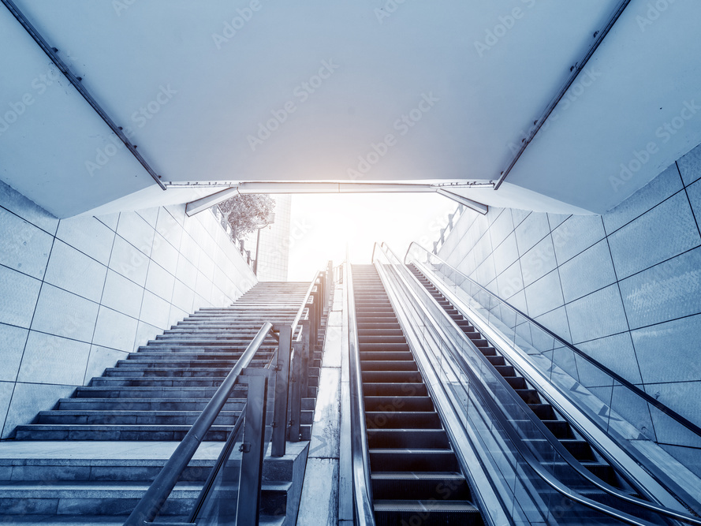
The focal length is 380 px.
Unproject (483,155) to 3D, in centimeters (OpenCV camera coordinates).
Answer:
(136, -110, 389)

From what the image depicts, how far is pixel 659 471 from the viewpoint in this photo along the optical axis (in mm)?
2665

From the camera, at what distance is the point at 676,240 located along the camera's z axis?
10.6ft

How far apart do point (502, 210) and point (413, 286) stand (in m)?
2.04

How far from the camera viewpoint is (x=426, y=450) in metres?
3.07

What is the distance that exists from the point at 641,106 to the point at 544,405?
2.81 m

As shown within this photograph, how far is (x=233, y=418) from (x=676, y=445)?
3.50m

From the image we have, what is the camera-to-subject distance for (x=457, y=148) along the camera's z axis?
382 centimetres

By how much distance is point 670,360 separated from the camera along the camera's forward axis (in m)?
3.27

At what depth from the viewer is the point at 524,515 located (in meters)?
2.37

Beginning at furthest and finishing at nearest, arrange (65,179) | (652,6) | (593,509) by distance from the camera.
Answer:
(65,179) > (652,6) > (593,509)

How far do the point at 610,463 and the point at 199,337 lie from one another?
521 cm

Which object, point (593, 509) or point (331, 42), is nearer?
point (593, 509)

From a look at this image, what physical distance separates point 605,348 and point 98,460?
4.63 metres

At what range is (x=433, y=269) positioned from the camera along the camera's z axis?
9772 millimetres

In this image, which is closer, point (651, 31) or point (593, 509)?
point (593, 509)

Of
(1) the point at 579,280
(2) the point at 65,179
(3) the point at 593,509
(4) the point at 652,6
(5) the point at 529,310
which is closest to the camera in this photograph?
(3) the point at 593,509

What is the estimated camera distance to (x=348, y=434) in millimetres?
2717

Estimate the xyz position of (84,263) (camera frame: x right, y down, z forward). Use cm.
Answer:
(-316, 0, 437)

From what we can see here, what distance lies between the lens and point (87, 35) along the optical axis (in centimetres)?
255

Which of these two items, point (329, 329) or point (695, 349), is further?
point (329, 329)

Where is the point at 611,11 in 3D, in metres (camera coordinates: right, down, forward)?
(1.70, -1.64, 2.52)

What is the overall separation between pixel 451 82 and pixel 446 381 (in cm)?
275
